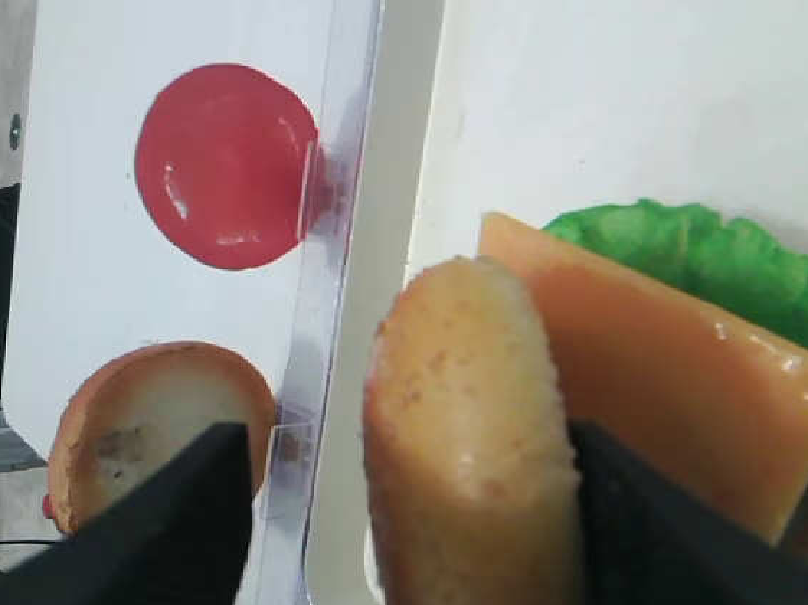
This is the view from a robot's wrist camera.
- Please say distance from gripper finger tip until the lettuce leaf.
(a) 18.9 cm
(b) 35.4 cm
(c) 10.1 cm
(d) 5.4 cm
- c
